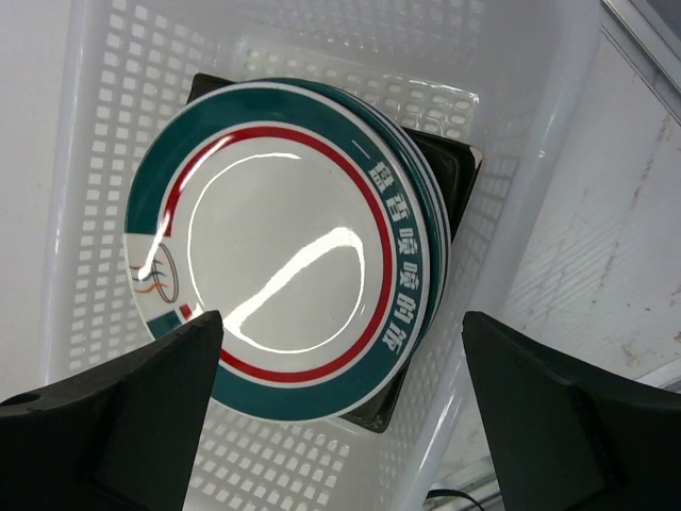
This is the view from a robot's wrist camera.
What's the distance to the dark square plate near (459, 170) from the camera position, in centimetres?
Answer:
Somewhere near 24.4 centimetres.
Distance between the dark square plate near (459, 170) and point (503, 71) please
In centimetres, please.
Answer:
Somewhere around 5.7 centimetres.
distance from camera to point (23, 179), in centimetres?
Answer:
Roughly 38.8 centimetres.
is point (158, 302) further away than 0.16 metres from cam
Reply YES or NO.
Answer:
YES
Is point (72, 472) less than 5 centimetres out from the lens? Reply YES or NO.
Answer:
NO
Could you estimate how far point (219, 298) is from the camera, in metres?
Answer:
About 0.276 metres from the camera.
